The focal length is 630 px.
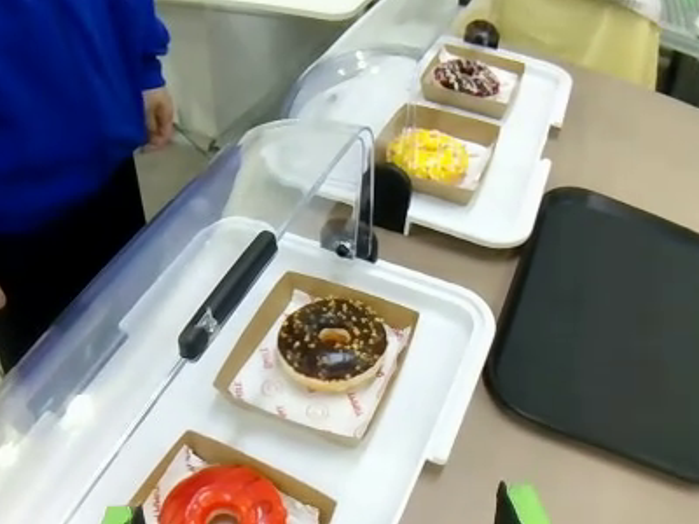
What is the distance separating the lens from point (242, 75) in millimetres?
1925

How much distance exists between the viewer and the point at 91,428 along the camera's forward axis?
29.8 cm

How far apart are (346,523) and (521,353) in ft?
0.77

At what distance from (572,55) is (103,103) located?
1139 millimetres

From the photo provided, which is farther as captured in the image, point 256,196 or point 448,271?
point 448,271

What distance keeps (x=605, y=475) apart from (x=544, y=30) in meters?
1.23

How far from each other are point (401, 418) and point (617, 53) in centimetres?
122.3

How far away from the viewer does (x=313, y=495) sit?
0.43m

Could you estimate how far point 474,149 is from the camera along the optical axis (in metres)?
0.79

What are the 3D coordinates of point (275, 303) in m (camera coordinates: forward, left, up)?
(0.565, 0.066, -0.037)

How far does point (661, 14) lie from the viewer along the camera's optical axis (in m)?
1.38

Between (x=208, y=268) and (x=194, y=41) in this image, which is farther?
(x=194, y=41)

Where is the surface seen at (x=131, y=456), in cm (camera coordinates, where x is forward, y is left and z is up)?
(46.8, 17.2, -15.5)

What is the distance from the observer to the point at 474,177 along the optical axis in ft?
2.43

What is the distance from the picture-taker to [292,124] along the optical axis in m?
0.51

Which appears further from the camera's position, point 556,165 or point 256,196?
point 556,165

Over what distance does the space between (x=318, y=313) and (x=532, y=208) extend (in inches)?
11.34

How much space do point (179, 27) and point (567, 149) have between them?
130.7 centimetres

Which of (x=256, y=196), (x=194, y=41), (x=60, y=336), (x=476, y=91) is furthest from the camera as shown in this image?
(x=194, y=41)

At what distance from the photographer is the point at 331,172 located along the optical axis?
1.613 ft

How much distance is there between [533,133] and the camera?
82.2 cm

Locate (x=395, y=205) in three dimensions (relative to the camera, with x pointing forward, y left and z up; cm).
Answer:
(66.2, -4.9, 6.0)

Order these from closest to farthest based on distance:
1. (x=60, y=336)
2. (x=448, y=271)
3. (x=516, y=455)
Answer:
1. (x=60, y=336)
2. (x=516, y=455)
3. (x=448, y=271)
